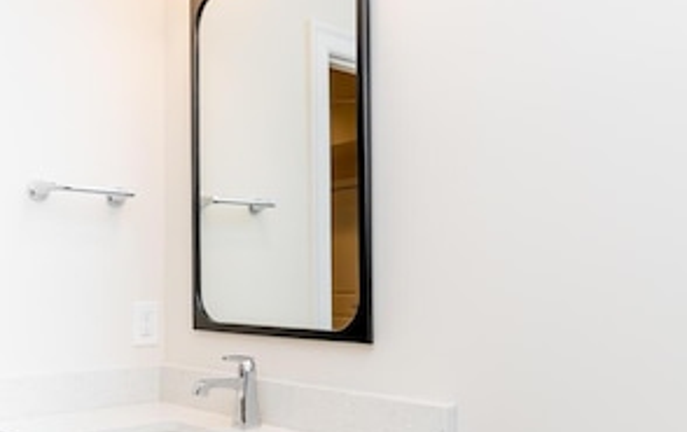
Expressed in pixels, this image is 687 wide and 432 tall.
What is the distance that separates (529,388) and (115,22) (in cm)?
140

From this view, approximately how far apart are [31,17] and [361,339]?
3.63ft

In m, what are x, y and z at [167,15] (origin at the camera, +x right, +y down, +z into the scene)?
(-0.49, -0.54, 2.04)

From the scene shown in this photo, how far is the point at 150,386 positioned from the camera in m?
1.88

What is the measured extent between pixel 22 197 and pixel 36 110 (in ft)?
0.70

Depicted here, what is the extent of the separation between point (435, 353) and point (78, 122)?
1.08 metres

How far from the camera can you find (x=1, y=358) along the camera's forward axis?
5.28ft

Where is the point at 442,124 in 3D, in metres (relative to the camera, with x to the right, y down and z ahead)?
(0.18, -0.16, 1.38)

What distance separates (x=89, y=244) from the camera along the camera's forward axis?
1.81 meters

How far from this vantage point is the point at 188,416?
67.3 inches

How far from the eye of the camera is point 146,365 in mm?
1892

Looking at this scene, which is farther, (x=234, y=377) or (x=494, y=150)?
(x=234, y=377)

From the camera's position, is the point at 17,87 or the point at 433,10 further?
the point at 17,87

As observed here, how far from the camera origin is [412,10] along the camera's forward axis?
145 centimetres

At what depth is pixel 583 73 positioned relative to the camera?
1.21 m

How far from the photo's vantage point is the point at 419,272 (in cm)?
139

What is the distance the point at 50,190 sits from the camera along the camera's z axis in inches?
67.0

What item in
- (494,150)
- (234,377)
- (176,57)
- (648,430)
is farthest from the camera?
(176,57)

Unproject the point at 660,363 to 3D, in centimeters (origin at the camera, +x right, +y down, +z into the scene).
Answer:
(45, 22, 108)

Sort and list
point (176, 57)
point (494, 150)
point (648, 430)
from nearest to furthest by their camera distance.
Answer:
point (648, 430)
point (494, 150)
point (176, 57)

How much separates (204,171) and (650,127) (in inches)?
43.1

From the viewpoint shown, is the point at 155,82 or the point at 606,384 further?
the point at 155,82

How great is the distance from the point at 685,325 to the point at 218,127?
1.18 m
